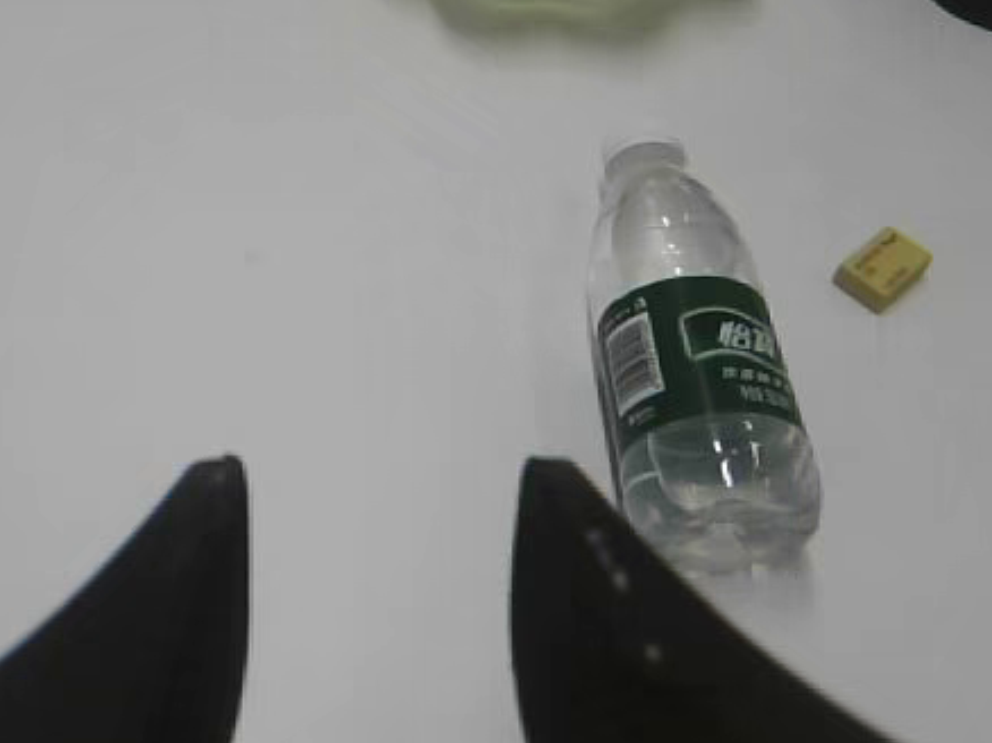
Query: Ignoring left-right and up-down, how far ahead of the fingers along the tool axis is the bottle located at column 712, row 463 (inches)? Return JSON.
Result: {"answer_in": 7.7}
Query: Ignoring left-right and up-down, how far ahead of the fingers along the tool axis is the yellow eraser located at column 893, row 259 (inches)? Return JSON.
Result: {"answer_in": 12.2}
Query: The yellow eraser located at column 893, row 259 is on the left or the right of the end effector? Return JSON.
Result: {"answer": "right"}
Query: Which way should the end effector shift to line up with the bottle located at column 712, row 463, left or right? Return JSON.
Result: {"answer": "right"}
